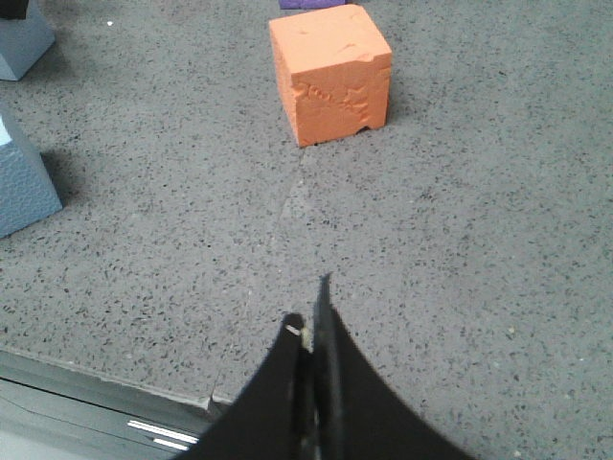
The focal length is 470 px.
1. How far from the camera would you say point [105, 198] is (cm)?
30.4
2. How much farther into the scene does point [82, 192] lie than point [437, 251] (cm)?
4.5
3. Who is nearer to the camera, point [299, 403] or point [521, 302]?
point [299, 403]
